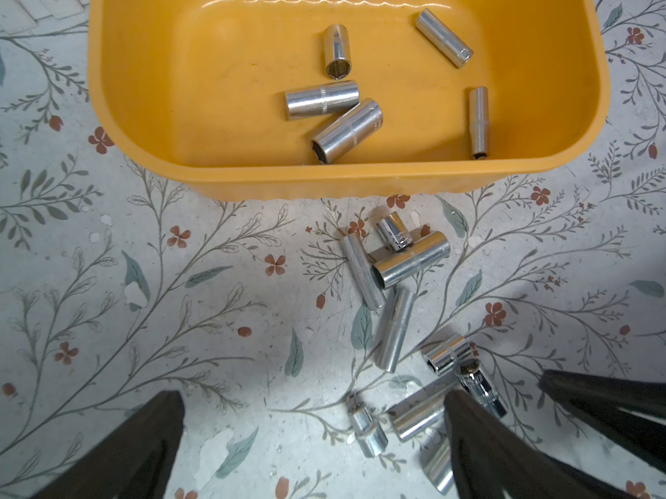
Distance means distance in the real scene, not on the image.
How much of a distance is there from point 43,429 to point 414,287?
0.748 feet

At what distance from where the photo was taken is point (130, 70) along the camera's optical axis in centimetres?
14.0

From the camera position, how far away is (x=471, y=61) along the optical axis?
207 millimetres

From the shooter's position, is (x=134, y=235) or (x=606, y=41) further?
(x=606, y=41)

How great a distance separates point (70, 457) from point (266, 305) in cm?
13.0

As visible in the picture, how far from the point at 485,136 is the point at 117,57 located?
0.720 feet

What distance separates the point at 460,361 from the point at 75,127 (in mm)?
280

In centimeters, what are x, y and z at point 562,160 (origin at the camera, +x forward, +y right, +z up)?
(13.2, 10.4, 3.8)

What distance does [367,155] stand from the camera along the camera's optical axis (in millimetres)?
190

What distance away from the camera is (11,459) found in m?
0.145

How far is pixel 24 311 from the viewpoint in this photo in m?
0.156

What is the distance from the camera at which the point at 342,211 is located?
185 mm

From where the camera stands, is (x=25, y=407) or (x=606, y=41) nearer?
(x=25, y=407)

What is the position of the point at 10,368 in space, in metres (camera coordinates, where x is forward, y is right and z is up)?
(0.151, -0.184, -0.064)

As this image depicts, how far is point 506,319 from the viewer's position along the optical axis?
0.188 metres

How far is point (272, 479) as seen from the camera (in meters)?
0.160

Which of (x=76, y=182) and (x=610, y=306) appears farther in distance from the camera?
(x=610, y=306)
